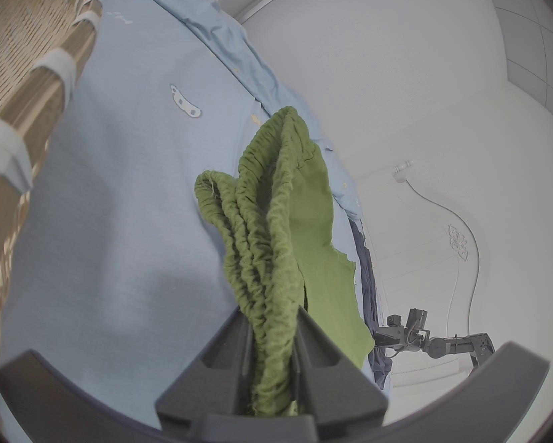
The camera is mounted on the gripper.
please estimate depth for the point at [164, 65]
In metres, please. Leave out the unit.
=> 0.153
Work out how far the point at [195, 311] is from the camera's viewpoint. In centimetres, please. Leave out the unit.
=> 10.8
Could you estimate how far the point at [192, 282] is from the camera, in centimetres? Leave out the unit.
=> 11.5
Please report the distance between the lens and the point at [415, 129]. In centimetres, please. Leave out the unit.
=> 121.3
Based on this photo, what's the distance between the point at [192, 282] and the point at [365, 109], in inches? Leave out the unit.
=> 70.4
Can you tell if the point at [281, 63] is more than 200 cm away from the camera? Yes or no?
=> no
